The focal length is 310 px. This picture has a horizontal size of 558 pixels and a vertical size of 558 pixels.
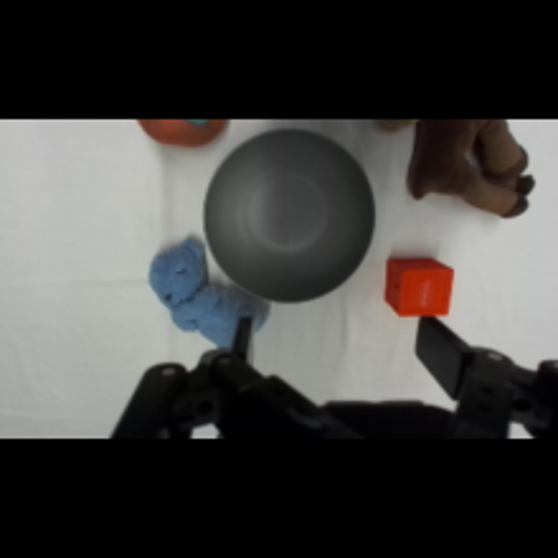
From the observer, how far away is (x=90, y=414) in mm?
449

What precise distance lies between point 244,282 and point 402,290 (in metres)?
0.178

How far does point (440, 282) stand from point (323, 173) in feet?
0.586

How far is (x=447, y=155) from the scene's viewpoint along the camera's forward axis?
1.011 feet

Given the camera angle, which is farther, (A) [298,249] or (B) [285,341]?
(B) [285,341]

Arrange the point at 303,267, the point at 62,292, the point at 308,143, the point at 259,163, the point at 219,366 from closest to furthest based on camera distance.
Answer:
the point at 219,366, the point at 308,143, the point at 259,163, the point at 303,267, the point at 62,292

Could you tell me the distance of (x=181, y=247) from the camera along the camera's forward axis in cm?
36.1

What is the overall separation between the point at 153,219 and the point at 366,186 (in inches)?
9.80

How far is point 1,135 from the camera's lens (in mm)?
353

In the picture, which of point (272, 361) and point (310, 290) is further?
point (272, 361)

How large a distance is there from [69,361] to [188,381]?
1.389 ft

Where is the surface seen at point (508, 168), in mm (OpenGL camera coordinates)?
(236, 114, -314)

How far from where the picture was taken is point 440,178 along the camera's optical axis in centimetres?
32.0

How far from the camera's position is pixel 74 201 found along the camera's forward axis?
0.370m

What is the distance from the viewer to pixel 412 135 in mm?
343

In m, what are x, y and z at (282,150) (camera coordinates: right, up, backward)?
(0.004, 0.133, -0.320)

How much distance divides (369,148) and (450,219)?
130 millimetres

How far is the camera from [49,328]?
16.34 inches

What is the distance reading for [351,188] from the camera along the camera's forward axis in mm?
322

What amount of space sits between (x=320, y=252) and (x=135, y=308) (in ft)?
0.824

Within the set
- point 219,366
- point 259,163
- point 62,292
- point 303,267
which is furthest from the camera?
point 62,292

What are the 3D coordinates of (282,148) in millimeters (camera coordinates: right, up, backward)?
(4, 134, -315)

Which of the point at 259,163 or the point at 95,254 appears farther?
the point at 95,254
